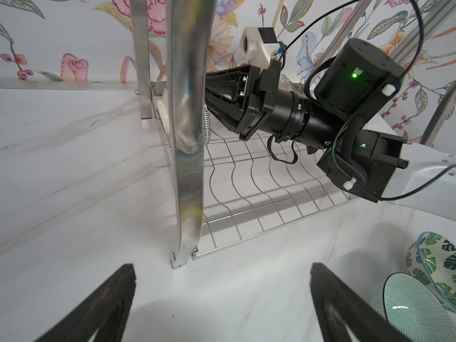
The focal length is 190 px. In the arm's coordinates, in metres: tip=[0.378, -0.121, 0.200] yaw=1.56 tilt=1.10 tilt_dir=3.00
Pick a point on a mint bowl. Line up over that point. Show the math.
Mint bowl: at (414, 313)
Spot straight below the gripper: (184, 299)
Gap right in the picture: about 0.388 m
Gap up in the picture: about -0.020 m
Picture right, in the arm's axes = (cos(yaw), sin(yaw)) = (cos(1.56), sin(1.56)) = (0.011, 1.000)
Picture up, in the arm's axes = (-sin(yaw), cos(yaw)) = (-1.000, 0.011)
Move = gap right * picture right + gap up * picture up = 0.388 * (0.011, 1.000) + (-0.020) * (-1.000, 0.011) = (0.024, 0.388) m
Goal = tip + move = (0.378, -0.121) + (0.024, 0.388) = (0.402, 0.267) m
Distance to move = sqrt(0.024^2 + 0.388^2) = 0.389 m
Lined up to begin with (within 0.02 m)? 0.389 >= 0.02, so no
